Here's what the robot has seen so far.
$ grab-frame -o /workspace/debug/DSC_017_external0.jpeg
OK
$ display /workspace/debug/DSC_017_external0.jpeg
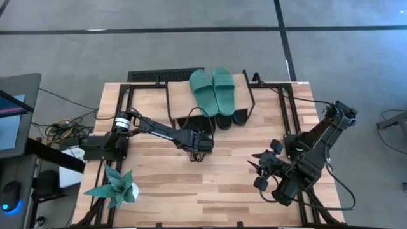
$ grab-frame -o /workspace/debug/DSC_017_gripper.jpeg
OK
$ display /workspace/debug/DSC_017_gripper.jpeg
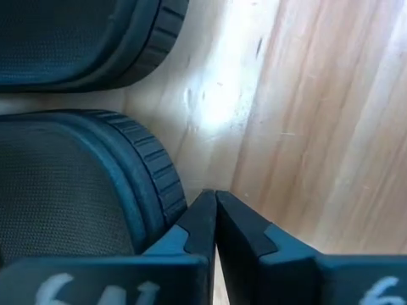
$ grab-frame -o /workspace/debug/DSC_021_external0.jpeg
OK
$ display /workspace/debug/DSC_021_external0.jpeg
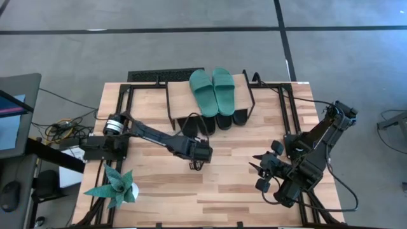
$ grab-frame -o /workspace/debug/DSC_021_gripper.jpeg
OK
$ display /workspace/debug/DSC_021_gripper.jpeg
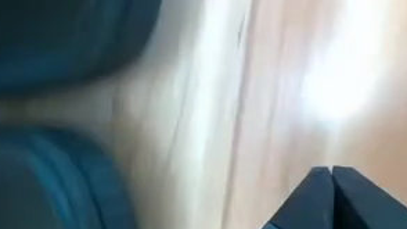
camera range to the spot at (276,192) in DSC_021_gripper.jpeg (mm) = 145
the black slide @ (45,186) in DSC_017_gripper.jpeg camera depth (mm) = 94
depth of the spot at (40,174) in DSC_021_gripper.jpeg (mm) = 153
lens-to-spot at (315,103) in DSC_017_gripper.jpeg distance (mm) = 91
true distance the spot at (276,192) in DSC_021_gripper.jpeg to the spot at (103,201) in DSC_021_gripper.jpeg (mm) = 55
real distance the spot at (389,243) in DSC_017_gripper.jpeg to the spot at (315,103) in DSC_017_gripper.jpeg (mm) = 51
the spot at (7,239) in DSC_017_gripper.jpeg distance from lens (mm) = 102
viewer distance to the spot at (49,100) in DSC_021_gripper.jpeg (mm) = 189
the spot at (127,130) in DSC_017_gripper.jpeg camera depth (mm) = 98
